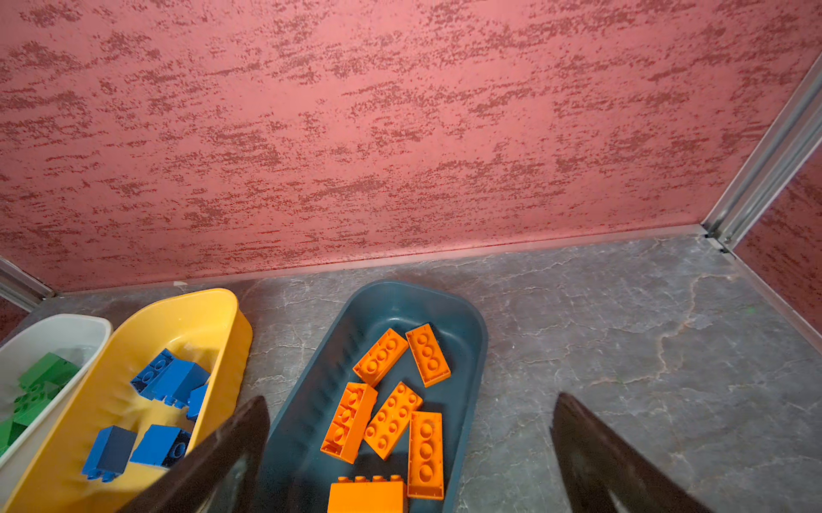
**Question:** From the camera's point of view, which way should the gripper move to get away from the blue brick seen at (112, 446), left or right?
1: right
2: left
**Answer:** 1

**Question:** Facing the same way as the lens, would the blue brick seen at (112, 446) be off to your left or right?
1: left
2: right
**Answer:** 1

